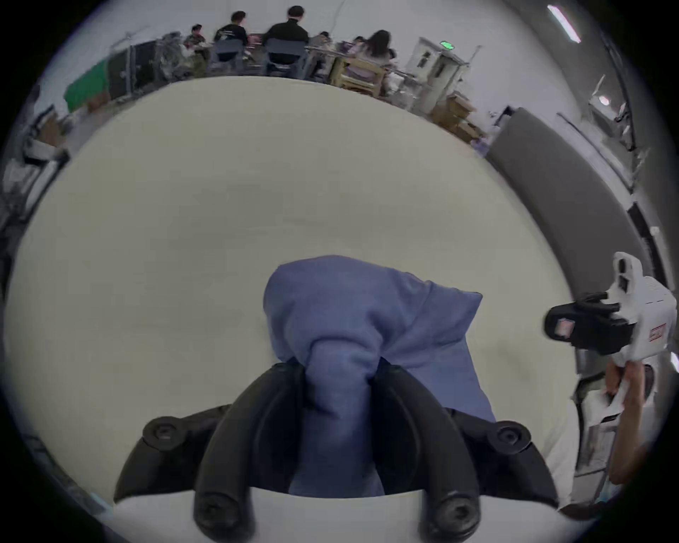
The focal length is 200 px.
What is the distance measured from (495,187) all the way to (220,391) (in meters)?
1.06

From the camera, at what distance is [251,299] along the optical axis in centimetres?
17.9

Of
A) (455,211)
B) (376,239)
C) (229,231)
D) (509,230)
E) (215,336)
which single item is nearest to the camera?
(215,336)

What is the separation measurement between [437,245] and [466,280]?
74 millimetres

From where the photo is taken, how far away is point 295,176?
11.06 inches

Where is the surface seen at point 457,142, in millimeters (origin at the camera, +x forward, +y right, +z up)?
(870, 677, 747)

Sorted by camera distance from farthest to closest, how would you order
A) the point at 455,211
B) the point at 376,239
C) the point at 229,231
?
the point at 455,211, the point at 376,239, the point at 229,231

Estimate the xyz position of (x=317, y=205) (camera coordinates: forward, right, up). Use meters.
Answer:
(0.262, -0.030, 0.092)

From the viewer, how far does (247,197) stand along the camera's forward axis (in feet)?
0.78

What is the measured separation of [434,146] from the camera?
61.3 cm

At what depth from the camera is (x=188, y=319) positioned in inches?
5.95

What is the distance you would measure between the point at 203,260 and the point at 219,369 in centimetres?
11.2

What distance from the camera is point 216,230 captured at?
0.20 m

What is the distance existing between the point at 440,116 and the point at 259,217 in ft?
20.23

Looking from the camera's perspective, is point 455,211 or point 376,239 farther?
point 455,211

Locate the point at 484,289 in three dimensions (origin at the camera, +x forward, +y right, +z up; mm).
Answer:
(284, 246, -28)

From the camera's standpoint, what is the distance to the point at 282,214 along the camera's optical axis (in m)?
0.24

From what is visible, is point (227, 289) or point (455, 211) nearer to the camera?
point (227, 289)

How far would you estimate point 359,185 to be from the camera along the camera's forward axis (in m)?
0.31

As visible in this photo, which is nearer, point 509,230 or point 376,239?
point 376,239

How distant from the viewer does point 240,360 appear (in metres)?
0.15

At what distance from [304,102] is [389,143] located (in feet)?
1.06

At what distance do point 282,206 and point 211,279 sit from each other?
0.415ft
